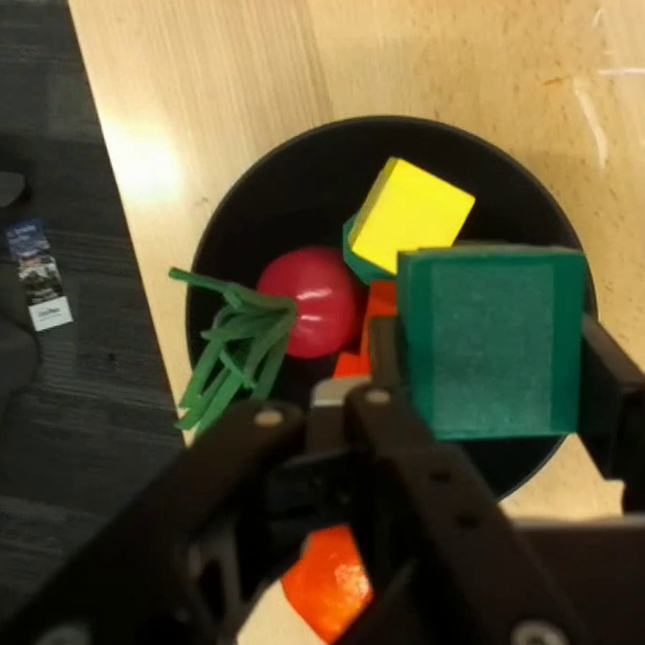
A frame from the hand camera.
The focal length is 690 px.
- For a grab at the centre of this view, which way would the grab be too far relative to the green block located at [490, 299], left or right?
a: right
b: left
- b: left
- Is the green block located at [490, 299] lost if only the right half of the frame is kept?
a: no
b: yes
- a: no
